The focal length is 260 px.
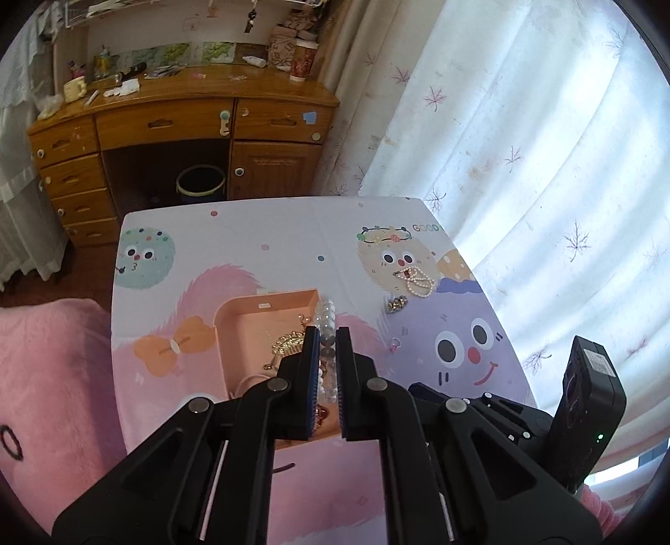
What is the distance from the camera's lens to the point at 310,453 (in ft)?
0.797

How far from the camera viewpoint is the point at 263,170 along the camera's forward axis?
0.919 metres

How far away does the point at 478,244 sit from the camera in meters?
0.500

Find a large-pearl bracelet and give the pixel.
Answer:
(325,319)

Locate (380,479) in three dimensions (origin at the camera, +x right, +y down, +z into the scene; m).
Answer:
(0.066, 0.276, 0.237)

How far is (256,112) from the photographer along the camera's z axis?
2.349ft

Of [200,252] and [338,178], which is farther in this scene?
[338,178]

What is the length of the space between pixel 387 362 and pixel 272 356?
0.161 metres

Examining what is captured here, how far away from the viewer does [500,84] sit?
12.98 inches

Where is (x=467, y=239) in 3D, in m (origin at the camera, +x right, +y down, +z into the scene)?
(0.320, -0.054, 0.531)

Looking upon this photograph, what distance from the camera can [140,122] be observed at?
1.872 ft

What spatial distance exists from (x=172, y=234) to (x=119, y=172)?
2.421 feet

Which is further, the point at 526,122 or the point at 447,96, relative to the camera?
the point at 447,96

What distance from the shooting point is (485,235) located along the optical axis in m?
0.481

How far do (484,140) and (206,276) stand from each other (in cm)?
56.9

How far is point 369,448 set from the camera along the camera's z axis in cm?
26.2

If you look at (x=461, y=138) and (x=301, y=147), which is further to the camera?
(x=301, y=147)

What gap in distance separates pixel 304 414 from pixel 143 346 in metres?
0.303
